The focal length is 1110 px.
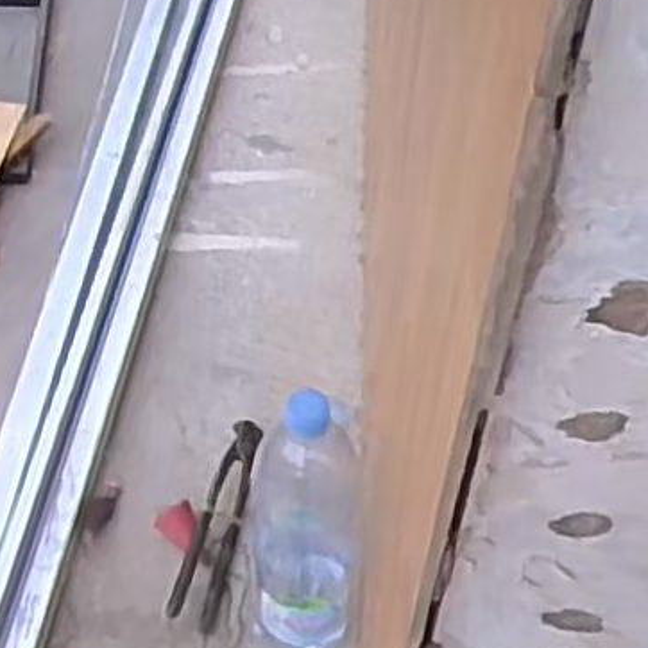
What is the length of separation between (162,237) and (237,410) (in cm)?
26.4

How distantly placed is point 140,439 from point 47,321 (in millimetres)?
192

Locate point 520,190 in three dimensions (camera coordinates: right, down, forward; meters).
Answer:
(0.061, -0.042, 0.352)

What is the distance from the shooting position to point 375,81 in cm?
149.9

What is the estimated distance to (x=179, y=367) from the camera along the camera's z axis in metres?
1.244

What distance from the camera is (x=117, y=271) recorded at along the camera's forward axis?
1.324m

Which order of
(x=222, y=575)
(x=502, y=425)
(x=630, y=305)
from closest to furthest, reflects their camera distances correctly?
(x=630, y=305) → (x=502, y=425) → (x=222, y=575)

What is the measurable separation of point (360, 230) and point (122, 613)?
0.535 meters

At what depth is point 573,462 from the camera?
1.619 feet

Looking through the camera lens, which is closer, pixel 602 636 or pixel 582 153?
pixel 582 153

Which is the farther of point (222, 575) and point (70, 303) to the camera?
point (70, 303)

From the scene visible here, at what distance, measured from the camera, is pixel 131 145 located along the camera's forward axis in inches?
57.44

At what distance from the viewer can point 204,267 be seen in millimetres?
1334

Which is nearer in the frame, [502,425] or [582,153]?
[582,153]

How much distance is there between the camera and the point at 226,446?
1.196 metres

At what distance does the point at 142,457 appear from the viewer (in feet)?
3.851

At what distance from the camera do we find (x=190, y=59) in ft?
5.135

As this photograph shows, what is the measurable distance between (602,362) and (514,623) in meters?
0.223

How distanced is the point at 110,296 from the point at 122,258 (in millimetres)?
62

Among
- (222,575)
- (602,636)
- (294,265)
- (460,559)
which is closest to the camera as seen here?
(460,559)

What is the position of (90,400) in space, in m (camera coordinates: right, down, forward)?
(-0.253, 0.081, 1.205)

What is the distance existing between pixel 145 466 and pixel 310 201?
1.366ft

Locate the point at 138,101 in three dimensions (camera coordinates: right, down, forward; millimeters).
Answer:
(-258, -310, 1515)
